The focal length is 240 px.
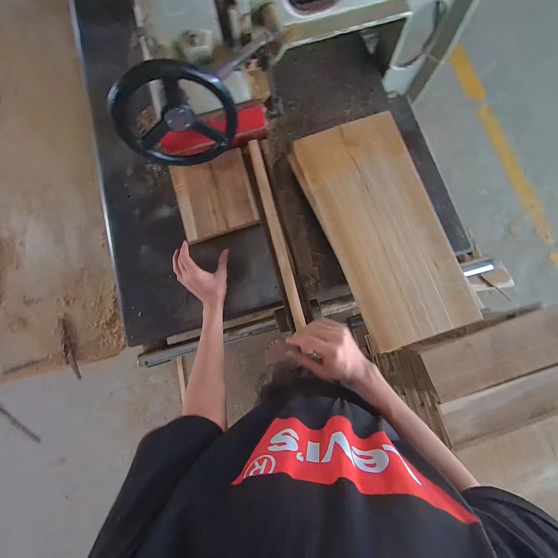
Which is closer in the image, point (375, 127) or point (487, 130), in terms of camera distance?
point (375, 127)

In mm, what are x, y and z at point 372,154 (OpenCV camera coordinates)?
(219, -292, 555)

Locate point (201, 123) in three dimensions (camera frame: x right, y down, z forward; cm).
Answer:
(-16.0, -31.8, 48.8)

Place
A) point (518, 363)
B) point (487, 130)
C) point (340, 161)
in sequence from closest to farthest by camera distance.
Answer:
point (340, 161), point (518, 363), point (487, 130)

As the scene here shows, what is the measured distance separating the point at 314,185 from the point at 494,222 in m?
1.509

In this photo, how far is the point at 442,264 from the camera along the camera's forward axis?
51.1 centimetres

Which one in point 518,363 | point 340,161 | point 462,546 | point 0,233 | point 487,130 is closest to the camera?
point 462,546

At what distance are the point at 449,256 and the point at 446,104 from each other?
5.464 ft

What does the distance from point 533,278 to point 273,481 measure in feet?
6.392

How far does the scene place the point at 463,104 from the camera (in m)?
1.479

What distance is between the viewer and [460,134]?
1528 millimetres

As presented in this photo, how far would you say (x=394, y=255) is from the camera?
1.731ft

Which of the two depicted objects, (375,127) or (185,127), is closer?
(185,127)

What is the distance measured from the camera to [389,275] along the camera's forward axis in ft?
1.715

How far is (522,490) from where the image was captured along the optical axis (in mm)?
635

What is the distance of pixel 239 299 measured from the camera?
1.980 feet

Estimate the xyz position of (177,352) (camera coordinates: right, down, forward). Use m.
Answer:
(-0.282, 0.204, 0.658)

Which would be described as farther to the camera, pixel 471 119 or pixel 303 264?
pixel 471 119

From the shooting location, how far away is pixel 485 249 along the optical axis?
1.469 metres

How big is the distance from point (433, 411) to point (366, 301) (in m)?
0.524

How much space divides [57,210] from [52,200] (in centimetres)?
4.2

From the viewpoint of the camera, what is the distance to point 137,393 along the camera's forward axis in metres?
1.374

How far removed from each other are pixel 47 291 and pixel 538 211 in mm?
2302
